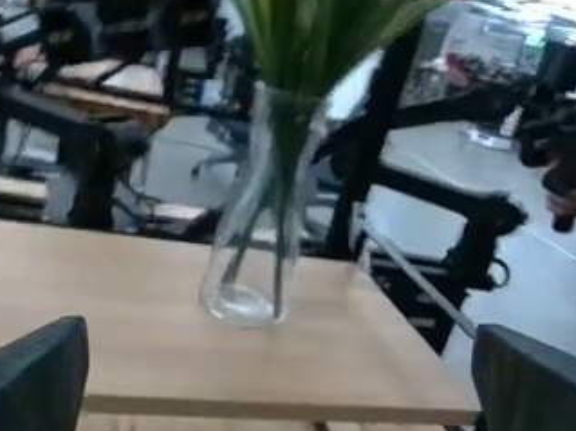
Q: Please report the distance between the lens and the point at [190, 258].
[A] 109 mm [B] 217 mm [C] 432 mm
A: [C]
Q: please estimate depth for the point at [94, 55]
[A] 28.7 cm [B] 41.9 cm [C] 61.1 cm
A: [C]
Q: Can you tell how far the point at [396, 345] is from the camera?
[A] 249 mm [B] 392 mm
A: [B]
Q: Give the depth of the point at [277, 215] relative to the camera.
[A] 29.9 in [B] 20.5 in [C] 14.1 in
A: [C]
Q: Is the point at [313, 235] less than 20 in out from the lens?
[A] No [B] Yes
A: [A]
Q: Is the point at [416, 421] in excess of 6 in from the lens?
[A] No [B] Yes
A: [B]
